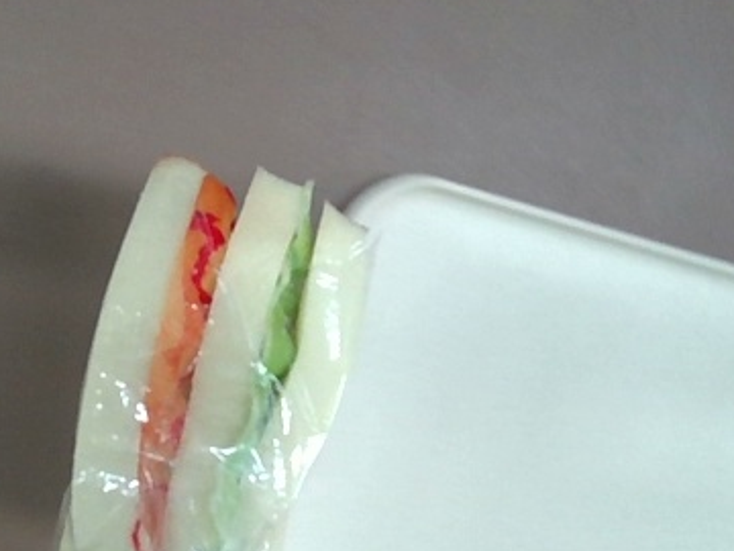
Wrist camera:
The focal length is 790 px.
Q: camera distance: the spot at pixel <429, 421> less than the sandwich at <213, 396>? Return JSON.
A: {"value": false}
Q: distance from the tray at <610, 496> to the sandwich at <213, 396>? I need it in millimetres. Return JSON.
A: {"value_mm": 275}
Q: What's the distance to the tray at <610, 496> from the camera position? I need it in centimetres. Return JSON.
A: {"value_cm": 36.8}
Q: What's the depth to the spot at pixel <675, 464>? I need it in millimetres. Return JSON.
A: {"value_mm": 369}
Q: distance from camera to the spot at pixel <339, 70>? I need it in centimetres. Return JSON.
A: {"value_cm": 32.9}
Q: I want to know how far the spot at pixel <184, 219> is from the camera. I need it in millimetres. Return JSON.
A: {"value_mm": 170}
